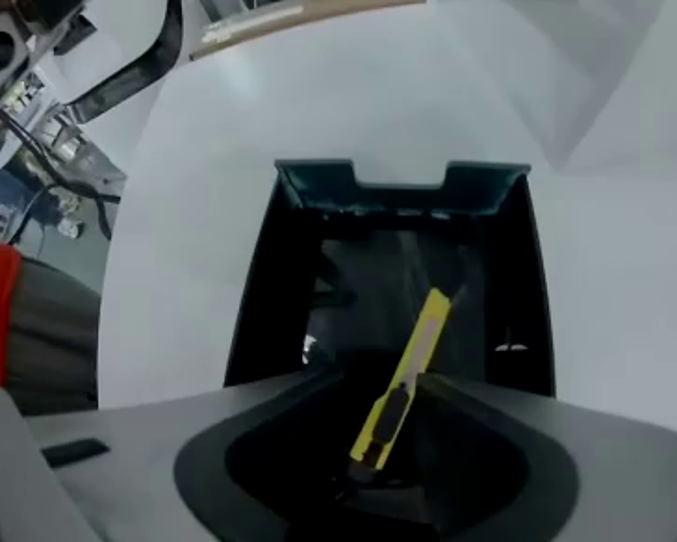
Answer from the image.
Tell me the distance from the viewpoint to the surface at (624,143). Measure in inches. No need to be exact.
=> 5 in.
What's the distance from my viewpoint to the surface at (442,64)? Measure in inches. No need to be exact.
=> 8 in.
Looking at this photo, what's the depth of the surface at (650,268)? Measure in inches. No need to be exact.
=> 4 in.
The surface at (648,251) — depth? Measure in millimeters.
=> 108 mm.
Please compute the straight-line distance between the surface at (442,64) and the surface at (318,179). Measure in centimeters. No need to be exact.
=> 17 cm.
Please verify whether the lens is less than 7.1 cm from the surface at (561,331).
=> No.
